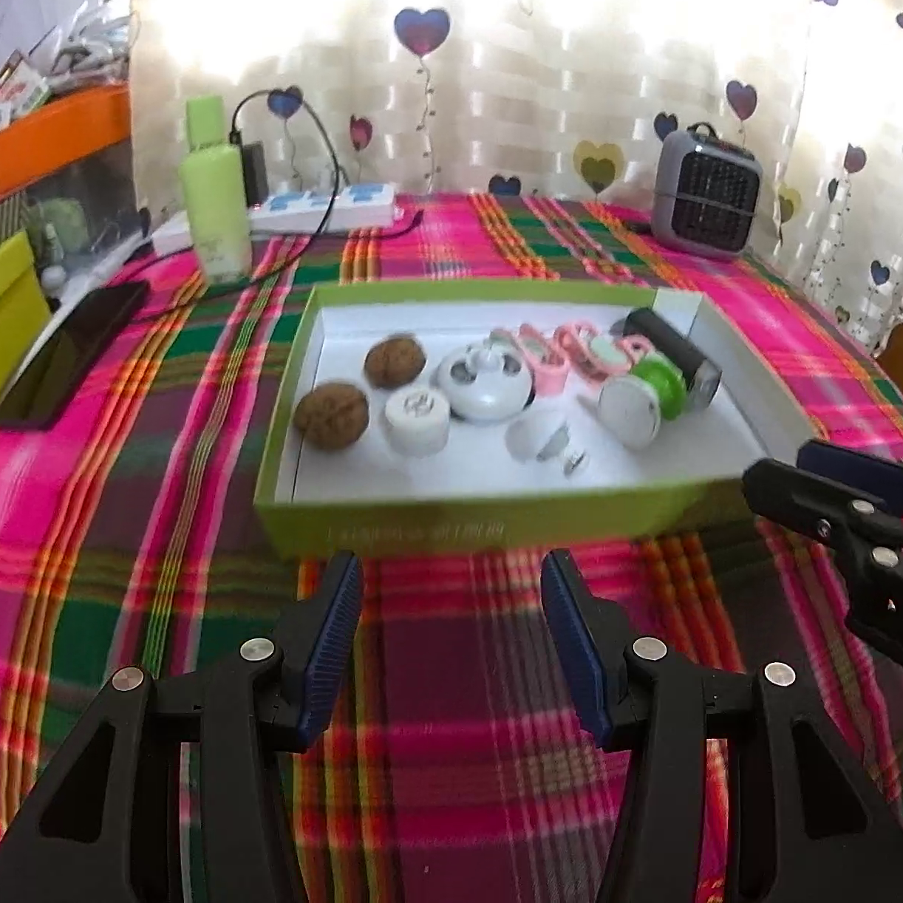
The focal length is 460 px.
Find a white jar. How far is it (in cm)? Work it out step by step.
Location: (417, 423)
Opposite edges: (416, 385), (416, 457)
Size in pixels = 457 - 385 = 72 px
Physical size: about 3.0 cm
Distance from the camera = focal length * physical size / size in pixels = 460 * 3.0 / 72 = 19.2 cm
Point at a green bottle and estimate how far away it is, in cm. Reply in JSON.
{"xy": [215, 193], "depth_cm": 26.1}
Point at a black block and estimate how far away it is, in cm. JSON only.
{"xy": [674, 355], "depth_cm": 21.6}
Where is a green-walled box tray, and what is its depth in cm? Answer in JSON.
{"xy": [452, 527], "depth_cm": 14.8}
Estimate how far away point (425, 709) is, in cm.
12.4
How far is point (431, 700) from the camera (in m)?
0.13
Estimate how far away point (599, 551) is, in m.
0.16
